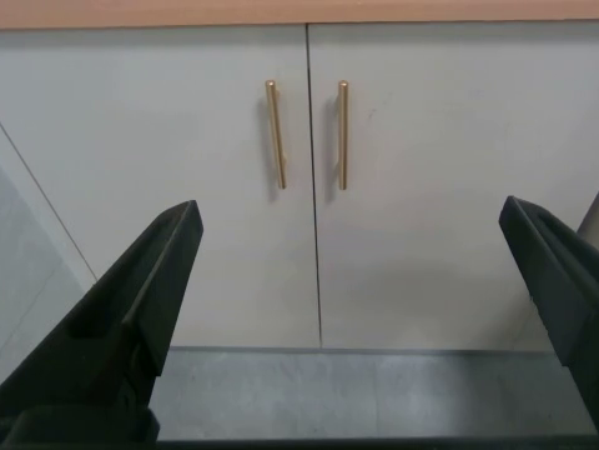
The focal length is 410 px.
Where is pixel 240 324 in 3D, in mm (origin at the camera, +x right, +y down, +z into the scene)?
(-125, 211, 875)

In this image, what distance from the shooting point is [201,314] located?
0.853 meters

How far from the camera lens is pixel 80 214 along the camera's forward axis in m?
0.673

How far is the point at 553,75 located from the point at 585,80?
0.139 ft

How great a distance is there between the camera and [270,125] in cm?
50.5

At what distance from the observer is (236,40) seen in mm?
473

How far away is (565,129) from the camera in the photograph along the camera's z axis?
52.2 centimetres

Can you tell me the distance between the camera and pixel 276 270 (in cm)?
75.0

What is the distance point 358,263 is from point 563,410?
2.096 feet

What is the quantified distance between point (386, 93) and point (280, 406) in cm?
75.1

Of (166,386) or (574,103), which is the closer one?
(574,103)

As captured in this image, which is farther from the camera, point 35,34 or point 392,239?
point 392,239

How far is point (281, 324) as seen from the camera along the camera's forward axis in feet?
2.857

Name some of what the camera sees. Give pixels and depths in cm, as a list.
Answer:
- cabinet doors [312, 188]: 61.5 cm

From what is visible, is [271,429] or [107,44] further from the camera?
[271,429]

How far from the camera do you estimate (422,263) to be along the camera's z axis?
0.717 m

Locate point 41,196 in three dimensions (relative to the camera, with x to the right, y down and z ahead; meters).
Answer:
(-0.397, -0.043, 0.651)

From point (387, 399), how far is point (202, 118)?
2.503 ft
